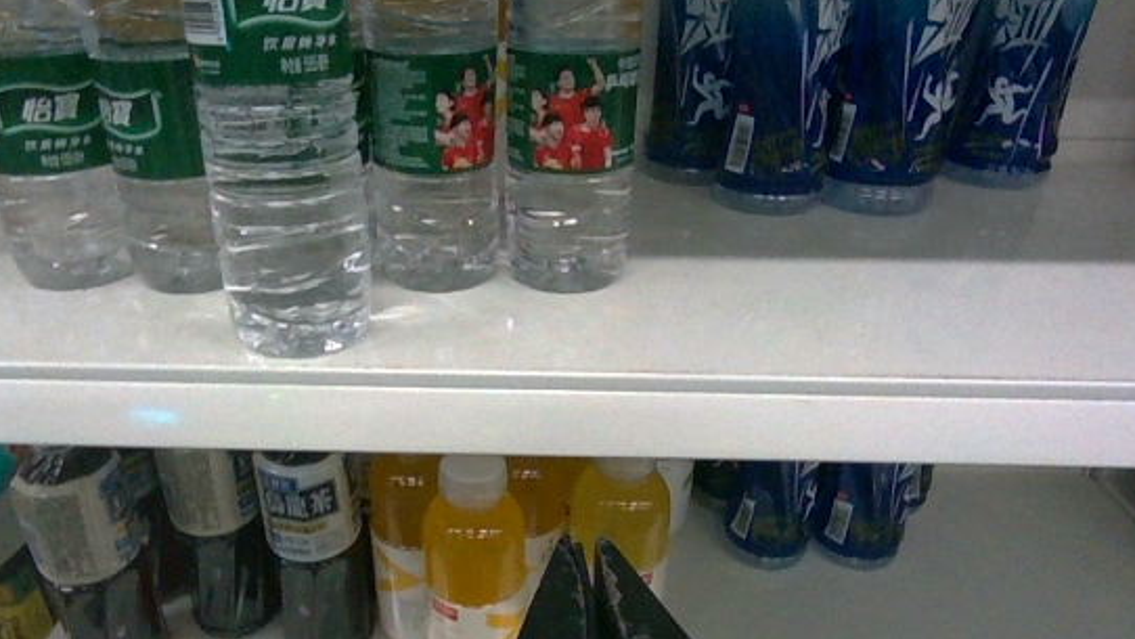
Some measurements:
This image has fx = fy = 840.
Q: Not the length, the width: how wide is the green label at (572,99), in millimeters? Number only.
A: 58
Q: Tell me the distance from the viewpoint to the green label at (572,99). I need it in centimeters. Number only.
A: 37.4
